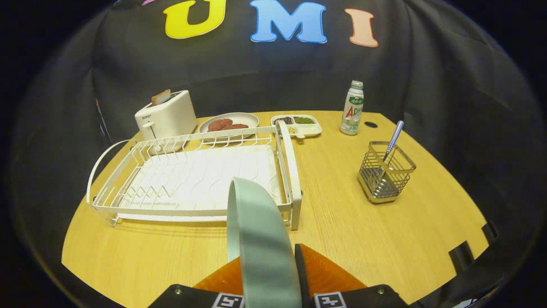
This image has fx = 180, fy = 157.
The vector from the plate at (261, 258) to point (318, 248) has a length of 20.8 cm.
The vector from the dish rack at (188, 182) to the basket at (385, 173) has a length of 40.4 cm.
The vector from point (313, 210) to the spoon at (392, 145) has a length of 22.7 cm.
The vector from point (343, 218) to point (319, 304) has a length of 27.1 cm.
The vector from point (352, 102) to point (333, 277) has a length of 55.0 cm.
From the viewpoint of this photo, the basket at (385, 173) is 28.9 cm away.
